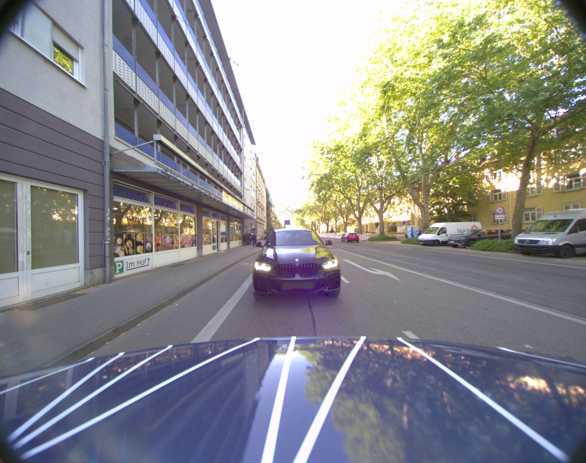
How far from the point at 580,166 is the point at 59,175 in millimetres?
35841

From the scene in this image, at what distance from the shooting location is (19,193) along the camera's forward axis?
393 centimetres

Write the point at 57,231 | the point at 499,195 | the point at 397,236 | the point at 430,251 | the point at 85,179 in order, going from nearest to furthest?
the point at 57,231 < the point at 85,179 < the point at 430,251 < the point at 499,195 < the point at 397,236

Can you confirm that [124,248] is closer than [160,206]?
Yes

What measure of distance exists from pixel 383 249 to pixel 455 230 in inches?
335

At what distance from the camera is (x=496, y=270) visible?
803cm

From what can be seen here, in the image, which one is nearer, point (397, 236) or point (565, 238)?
point (565, 238)

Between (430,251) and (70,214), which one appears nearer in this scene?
(70,214)

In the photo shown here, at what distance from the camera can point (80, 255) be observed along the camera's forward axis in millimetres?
5102

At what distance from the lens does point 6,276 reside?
3.77 m

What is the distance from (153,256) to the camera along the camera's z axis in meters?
7.94

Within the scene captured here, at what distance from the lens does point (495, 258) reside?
12.0 m

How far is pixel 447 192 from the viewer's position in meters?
29.0

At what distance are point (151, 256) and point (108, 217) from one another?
2420 mm

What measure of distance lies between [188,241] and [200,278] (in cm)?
442

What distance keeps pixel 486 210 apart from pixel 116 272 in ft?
129

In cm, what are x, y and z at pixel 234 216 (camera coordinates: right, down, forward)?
(-590, -167, 2039)

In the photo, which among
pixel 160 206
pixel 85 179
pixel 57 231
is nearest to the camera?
pixel 57 231

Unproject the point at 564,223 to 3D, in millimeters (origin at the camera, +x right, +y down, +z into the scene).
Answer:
(16529, -634, 12570)

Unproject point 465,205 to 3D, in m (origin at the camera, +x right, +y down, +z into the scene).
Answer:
(26.52, -4.32, 31.89)

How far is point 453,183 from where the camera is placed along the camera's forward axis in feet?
100

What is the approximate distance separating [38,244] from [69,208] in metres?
1.05

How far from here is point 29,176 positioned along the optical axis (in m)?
4.04
